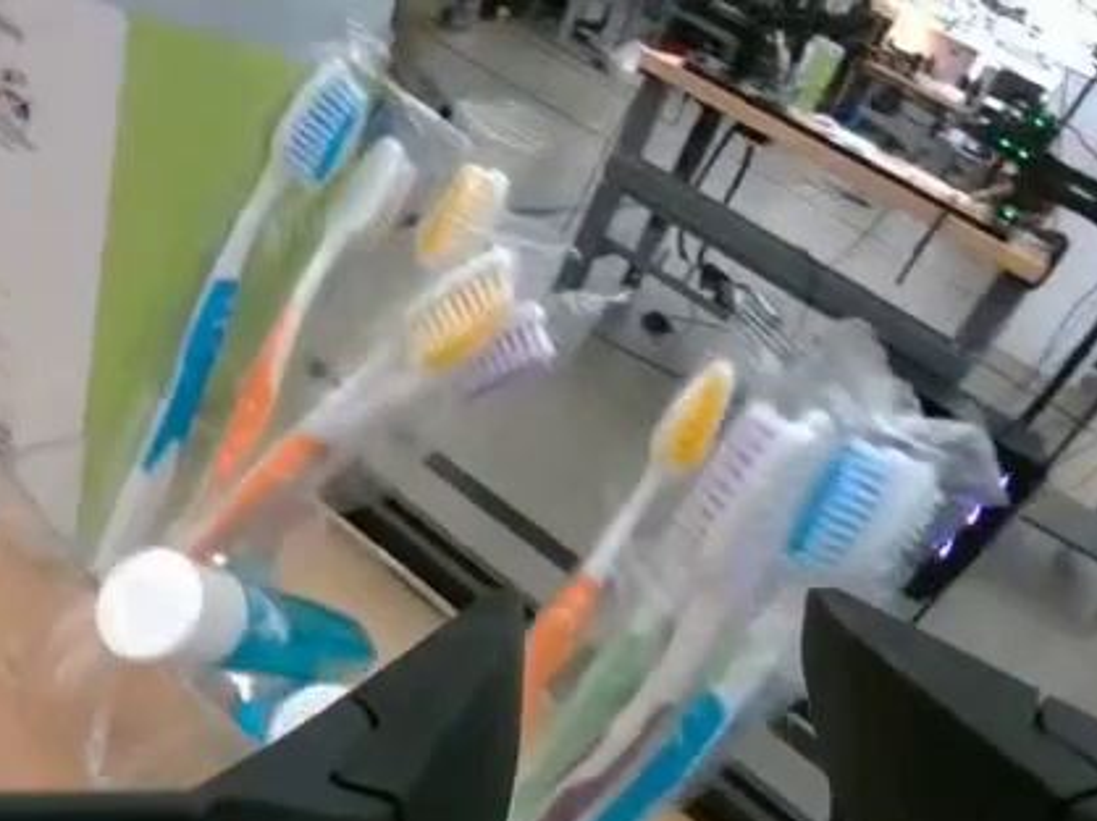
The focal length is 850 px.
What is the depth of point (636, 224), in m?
2.925
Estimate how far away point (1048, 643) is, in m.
2.391
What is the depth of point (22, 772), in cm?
23.2
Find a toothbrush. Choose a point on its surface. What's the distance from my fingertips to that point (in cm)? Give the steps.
Where the fingertips would meet: at (663, 620), depth ≈ 10.9 cm
Toothbrush: at (363, 211), depth ≈ 22.4 cm
Ahead = object depth − fingertip depth = 22.4 − 10.9 = 11.5 cm
Right of the fingertips ≈ -6.8 cm
Down from the fingertips ≈ -8.9 cm
Distance = √(ahead² + right² + down²) = √(11.5² + (-6.8)² + (-8.9)²) = 16.1 cm
